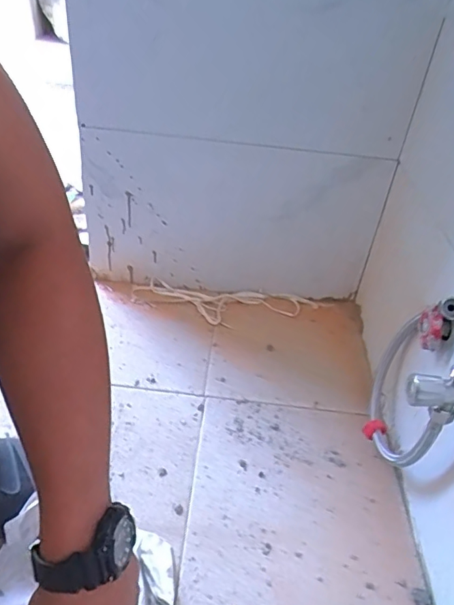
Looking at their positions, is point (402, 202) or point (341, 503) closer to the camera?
point (341, 503)

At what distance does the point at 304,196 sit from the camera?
80.4 cm

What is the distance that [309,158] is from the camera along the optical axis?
759 millimetres

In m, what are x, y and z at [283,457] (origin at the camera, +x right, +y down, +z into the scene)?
(0.076, 0.207, 0.651)

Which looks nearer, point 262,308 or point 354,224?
point 354,224

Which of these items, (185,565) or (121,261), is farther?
(121,261)

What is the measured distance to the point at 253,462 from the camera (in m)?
0.639

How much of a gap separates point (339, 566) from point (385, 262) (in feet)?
1.612

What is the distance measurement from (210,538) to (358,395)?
31.4 centimetres

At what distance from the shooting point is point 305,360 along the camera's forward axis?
0.807 meters

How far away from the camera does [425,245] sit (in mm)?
753

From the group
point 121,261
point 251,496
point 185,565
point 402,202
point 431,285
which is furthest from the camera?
point 121,261

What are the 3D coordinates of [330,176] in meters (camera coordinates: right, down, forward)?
(0.162, -0.198, 0.763)

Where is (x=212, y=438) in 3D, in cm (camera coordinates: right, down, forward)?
(-2.0, 18.5, 66.3)

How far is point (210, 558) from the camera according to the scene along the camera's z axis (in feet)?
1.770

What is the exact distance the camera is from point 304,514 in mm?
588

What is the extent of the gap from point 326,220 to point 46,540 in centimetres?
63.8

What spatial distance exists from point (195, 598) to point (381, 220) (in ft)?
1.923

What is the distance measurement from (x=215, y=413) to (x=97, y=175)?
16.93 inches

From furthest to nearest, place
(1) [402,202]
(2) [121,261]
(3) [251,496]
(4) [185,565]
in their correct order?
(2) [121,261]
(1) [402,202]
(3) [251,496]
(4) [185,565]

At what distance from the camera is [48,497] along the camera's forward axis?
34.1 centimetres

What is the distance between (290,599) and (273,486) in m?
0.130

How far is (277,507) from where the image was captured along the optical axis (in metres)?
0.593
